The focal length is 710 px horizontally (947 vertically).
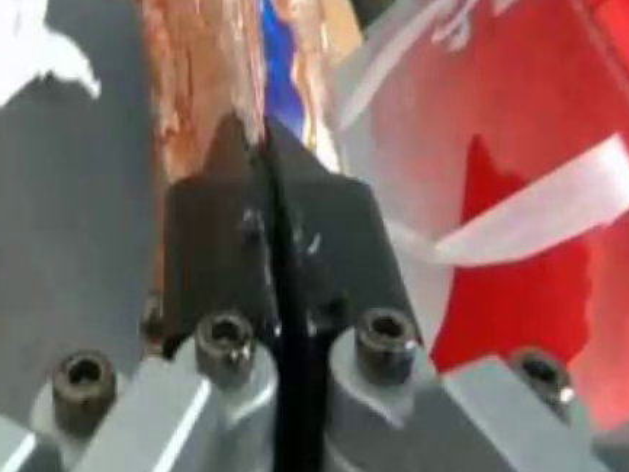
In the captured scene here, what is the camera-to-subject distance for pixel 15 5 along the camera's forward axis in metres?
0.34

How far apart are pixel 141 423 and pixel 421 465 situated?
35mm

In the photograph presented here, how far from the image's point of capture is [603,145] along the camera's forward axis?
0.32 metres

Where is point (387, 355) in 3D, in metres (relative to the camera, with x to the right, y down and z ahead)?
(0.009, 0.012, 0.098)

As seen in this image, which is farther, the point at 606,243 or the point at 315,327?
the point at 606,243

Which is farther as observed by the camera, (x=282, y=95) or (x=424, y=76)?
(x=424, y=76)

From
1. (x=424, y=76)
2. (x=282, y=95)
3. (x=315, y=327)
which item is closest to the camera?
(x=315, y=327)

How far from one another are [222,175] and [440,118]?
0.907ft

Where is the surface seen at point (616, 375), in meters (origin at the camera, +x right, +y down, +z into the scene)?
(0.133, 0.046, 0.349)

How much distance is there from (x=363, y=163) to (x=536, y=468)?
0.35 meters

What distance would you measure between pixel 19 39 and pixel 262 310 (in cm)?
28.9

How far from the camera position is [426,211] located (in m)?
0.39

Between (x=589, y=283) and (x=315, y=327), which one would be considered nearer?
(x=315, y=327)

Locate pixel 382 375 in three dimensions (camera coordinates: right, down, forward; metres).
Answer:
(0.008, 0.014, 0.098)

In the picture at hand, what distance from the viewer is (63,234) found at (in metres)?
0.36

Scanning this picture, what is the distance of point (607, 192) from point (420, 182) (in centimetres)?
10.0

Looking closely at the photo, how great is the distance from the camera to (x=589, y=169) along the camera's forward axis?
1.063 ft

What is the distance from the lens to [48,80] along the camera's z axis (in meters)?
0.39

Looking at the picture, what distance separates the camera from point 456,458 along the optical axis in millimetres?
87

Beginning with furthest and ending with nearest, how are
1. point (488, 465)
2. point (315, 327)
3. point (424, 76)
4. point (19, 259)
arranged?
point (424, 76) > point (19, 259) > point (315, 327) > point (488, 465)

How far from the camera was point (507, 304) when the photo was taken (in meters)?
0.36

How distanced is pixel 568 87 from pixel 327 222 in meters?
0.25

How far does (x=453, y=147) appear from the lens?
384mm
